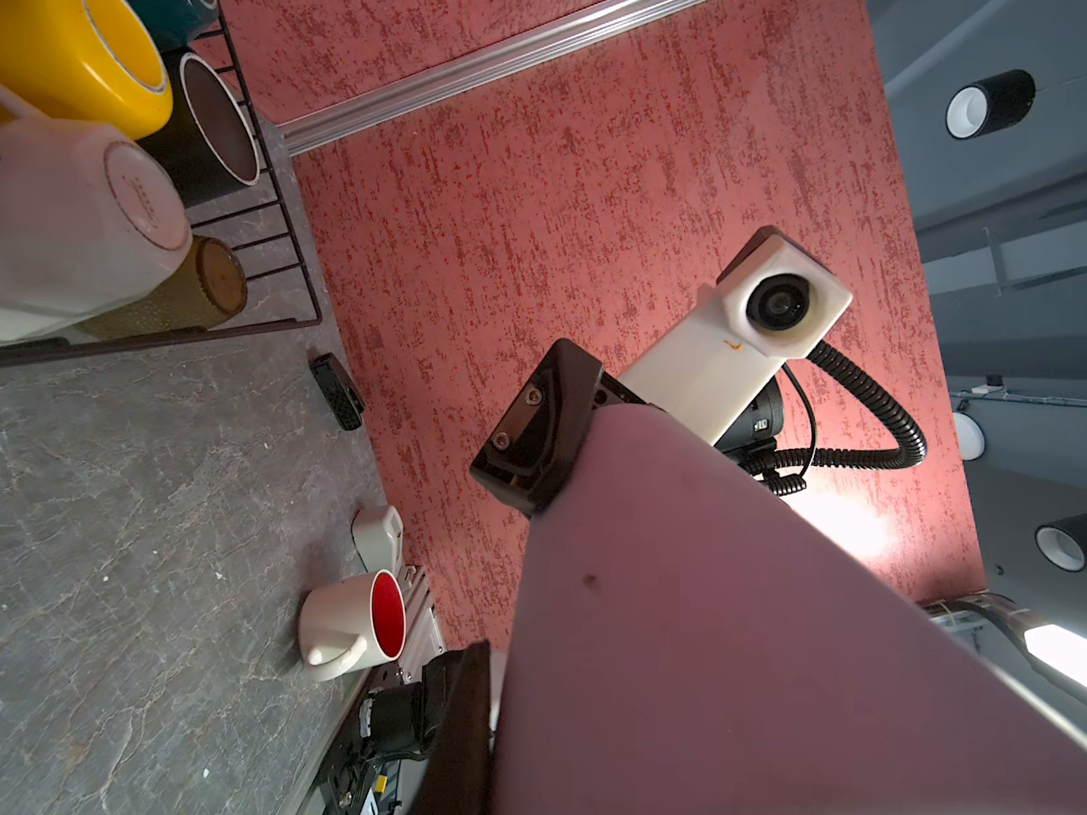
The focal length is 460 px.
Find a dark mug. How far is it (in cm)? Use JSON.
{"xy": [204, 148], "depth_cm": 30.2}
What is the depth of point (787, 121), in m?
0.737
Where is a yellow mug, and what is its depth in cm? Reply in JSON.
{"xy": [73, 55], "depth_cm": 22.1}
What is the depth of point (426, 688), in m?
0.494
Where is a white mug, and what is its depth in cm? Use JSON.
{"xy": [354, 612], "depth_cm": 44.5}
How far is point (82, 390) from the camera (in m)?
0.305
